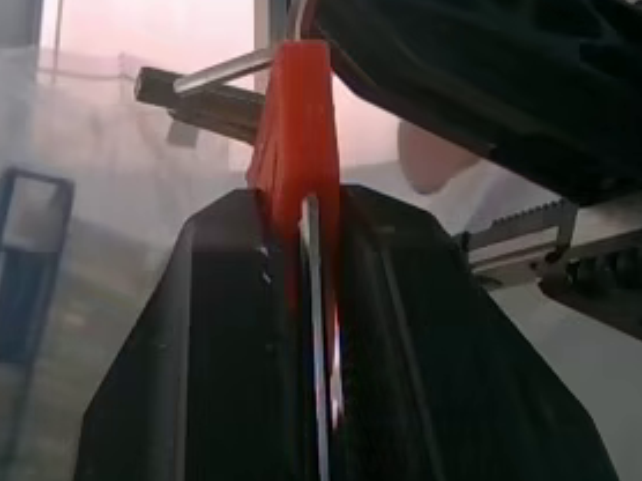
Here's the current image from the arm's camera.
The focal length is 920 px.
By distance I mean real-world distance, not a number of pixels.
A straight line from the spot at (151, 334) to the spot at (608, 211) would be 3.9 inches long.
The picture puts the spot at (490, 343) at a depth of 2.9 inches.
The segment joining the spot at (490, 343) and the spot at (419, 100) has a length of 2.9 inches.
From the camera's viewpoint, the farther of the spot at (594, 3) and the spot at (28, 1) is the spot at (28, 1).
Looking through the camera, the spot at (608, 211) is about 6.0 inches away.
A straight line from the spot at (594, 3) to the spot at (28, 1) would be 37.4 inches long.
